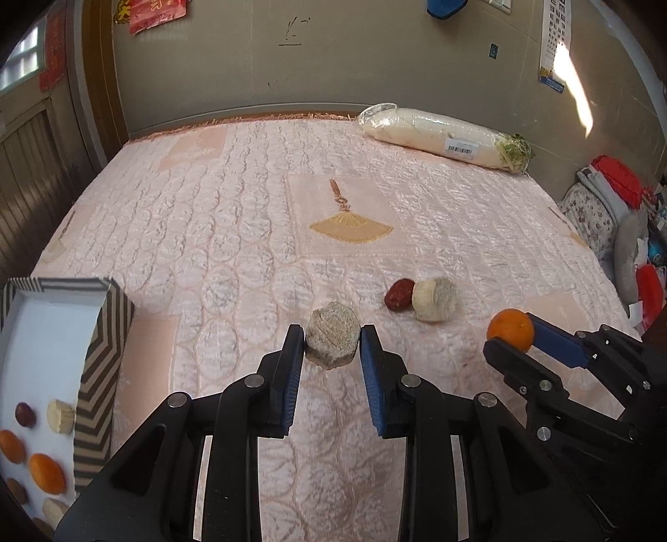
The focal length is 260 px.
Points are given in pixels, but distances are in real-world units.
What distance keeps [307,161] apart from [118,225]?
0.248 metres

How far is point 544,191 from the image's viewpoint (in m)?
0.343

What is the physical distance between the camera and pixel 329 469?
11.0 centimetres

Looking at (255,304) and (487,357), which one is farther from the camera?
(255,304)

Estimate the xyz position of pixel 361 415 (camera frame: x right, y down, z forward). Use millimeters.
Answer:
(18, 82, 131)

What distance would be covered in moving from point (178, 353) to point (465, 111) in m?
0.846

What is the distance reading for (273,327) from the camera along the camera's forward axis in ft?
0.535

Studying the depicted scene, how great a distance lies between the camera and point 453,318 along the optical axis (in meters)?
0.176

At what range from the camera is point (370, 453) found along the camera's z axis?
11.7 centimetres

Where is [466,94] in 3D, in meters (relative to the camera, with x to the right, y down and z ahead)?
(0.393, -0.513, 0.526)

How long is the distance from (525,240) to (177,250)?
14.85 inches

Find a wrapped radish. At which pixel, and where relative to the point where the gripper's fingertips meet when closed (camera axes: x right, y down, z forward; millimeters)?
(446, 138), offset (177, -238, 191)

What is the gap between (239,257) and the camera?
0.198m

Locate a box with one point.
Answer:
[100, 355]

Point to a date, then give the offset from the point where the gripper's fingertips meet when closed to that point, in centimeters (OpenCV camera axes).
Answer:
(399, 294), offset (4.8, -2.0, 4.1)

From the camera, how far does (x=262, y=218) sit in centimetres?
23.0

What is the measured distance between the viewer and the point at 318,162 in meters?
0.307

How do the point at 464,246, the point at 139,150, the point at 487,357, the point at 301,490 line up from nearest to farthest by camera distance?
the point at 301,490, the point at 487,357, the point at 464,246, the point at 139,150

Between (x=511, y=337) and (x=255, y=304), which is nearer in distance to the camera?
(x=511, y=337)

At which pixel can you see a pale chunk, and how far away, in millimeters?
(435, 299), 158 millimeters

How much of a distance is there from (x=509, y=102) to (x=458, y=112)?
0.215m
